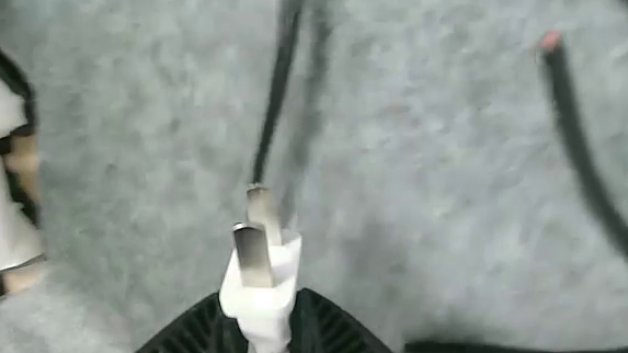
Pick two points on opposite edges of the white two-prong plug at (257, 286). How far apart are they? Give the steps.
Physical size: about 1.7 cm
Edge pixels: (222, 285), (296, 289)
Size in pixels = sqrt((296 - 222)^2 + (289 - 285)^2) = 74 px
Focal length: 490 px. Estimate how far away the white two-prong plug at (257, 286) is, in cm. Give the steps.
Distance from the camera = focal length * physical size / size in pixels = 490 * 1.7 / 74 = 11.3 cm
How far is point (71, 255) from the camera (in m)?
0.198
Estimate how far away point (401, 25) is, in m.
0.111
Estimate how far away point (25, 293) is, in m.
0.227
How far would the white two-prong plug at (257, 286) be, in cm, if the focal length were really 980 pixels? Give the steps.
Distance from the camera = focal length * physical size / size in pixels = 980 * 1.7 / 74 = 22.5 cm
